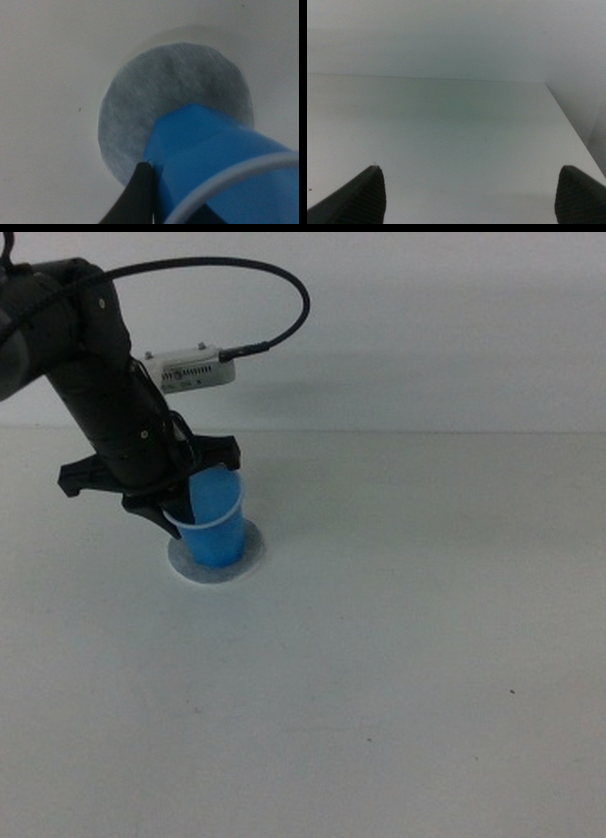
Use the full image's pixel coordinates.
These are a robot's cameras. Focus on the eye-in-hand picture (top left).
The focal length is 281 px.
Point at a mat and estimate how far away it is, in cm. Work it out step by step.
Location: (160, 93)
Endpoints: (98, 136), (239, 70)
Span in pixels = √((239 - 98)² + (136 - 70)²) = 156 px
True span ≈ 9.0 cm
Distance from the camera = focal length · true span / span in pixels = 281 · 9.0 / 156 = 16.2 cm
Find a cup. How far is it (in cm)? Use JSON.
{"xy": [222, 161], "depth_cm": 14.9}
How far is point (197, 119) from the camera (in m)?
0.157
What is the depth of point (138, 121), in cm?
15.7
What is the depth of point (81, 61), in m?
0.148
